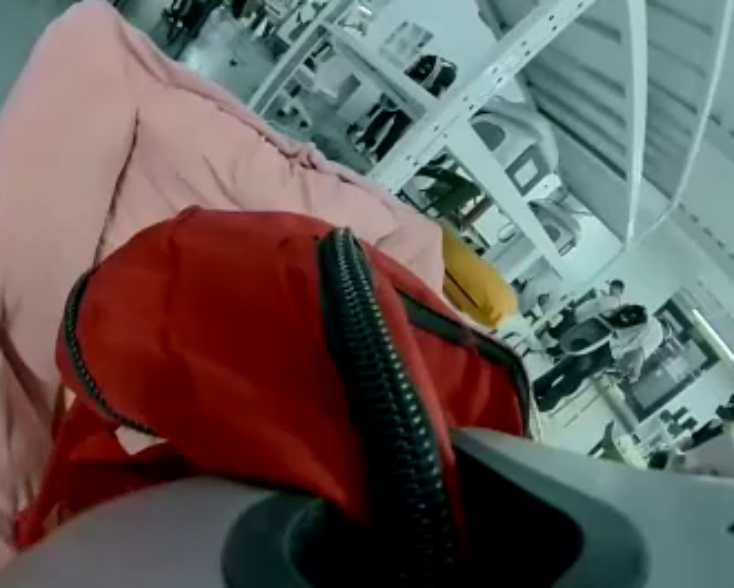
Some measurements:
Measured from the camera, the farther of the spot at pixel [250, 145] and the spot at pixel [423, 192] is the spot at pixel [423, 192].
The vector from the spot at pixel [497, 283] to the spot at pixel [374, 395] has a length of 105.0 cm.
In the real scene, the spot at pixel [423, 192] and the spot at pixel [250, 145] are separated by 151.7 cm, point to point.
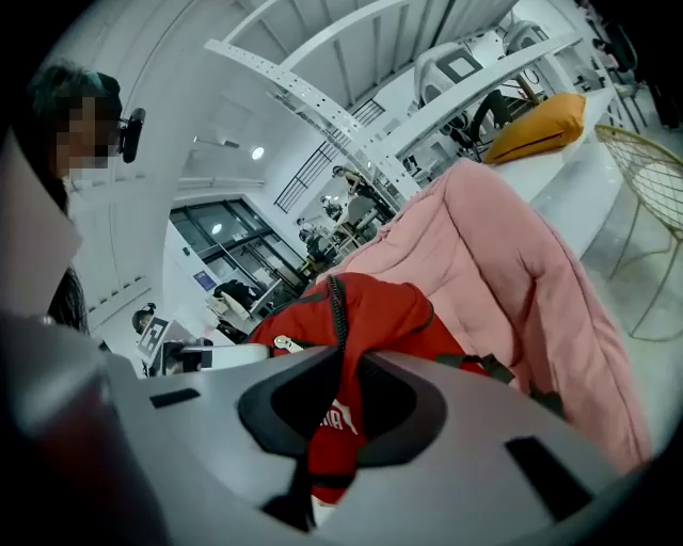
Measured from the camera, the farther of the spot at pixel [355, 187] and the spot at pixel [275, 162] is the spot at pixel [275, 162].
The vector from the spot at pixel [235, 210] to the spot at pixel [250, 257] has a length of 212.9 cm.
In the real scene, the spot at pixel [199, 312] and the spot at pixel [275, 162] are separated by 567.7 cm, point to point.
